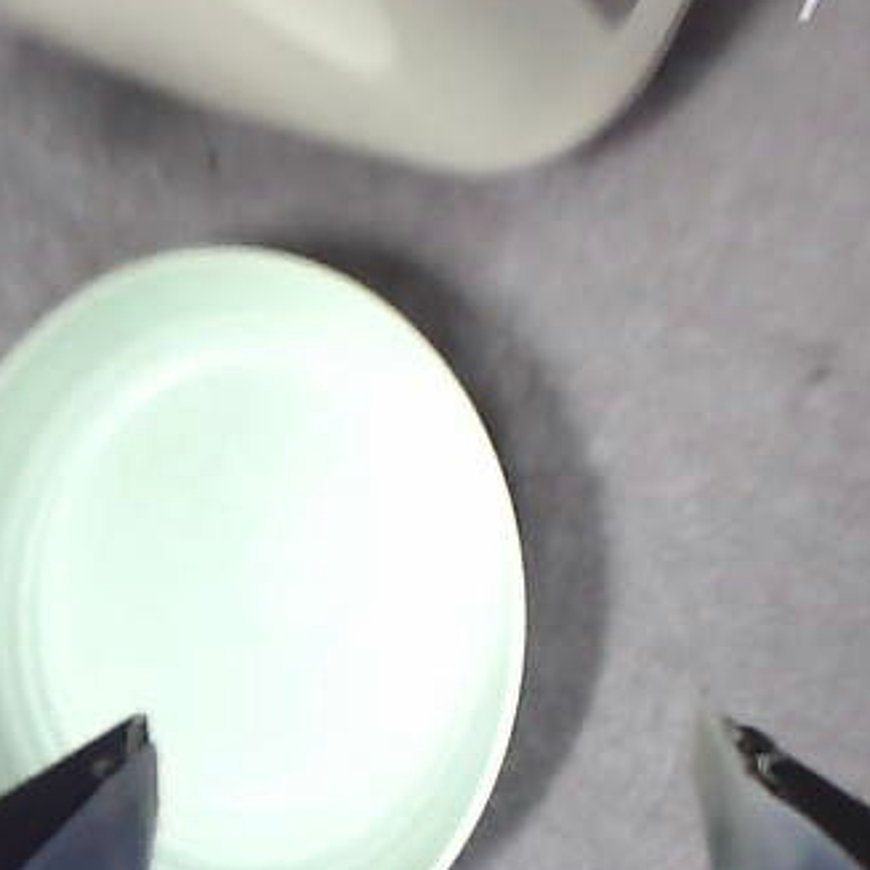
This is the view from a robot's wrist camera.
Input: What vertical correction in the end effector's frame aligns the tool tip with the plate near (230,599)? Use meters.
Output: You'd move 0.076 metres down.
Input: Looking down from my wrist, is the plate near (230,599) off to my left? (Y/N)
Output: Y
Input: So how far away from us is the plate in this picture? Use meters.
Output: Close to 0.347 metres.
